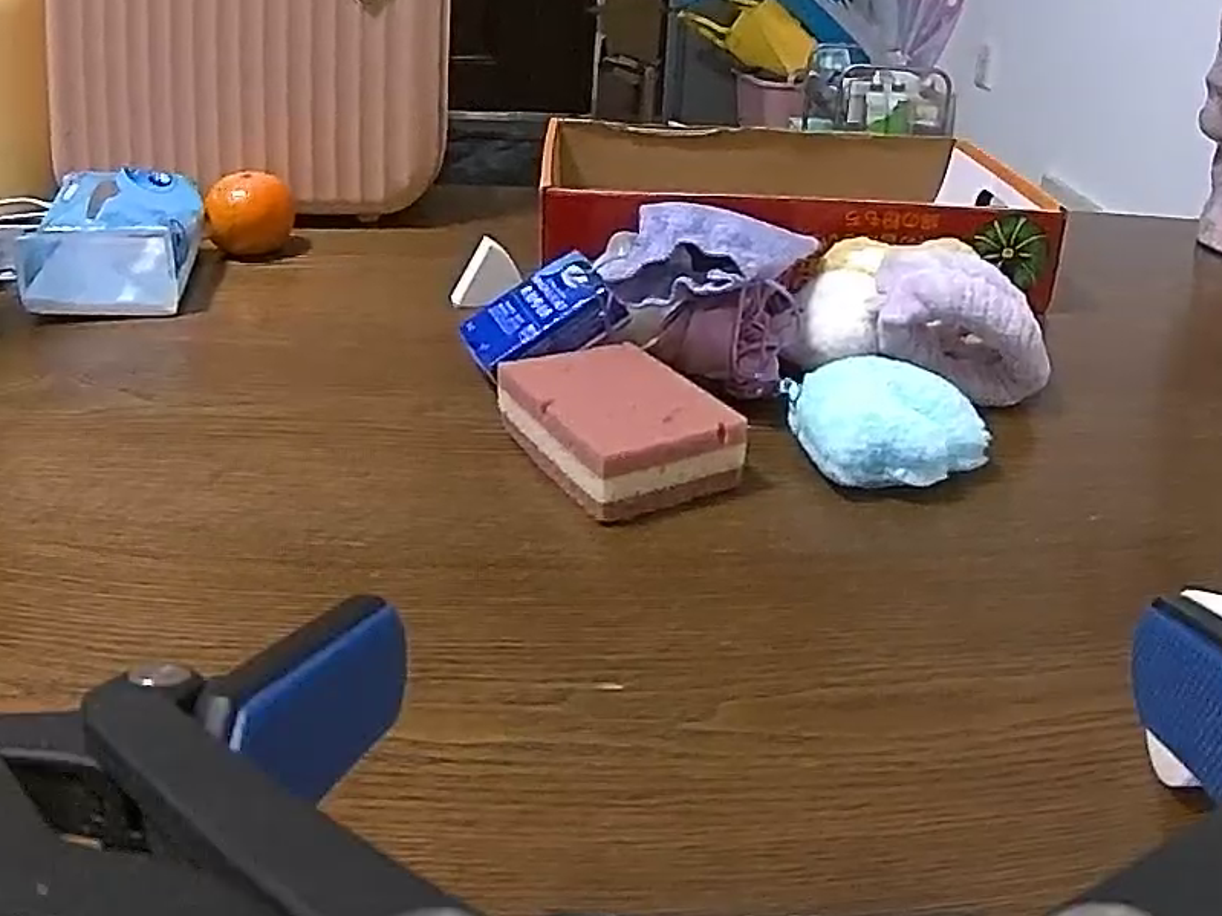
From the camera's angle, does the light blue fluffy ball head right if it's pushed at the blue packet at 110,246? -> No
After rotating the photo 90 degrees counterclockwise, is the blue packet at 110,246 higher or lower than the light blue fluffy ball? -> Lower
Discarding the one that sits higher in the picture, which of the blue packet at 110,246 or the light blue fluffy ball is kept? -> The light blue fluffy ball
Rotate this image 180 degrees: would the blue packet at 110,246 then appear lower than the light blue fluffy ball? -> Yes
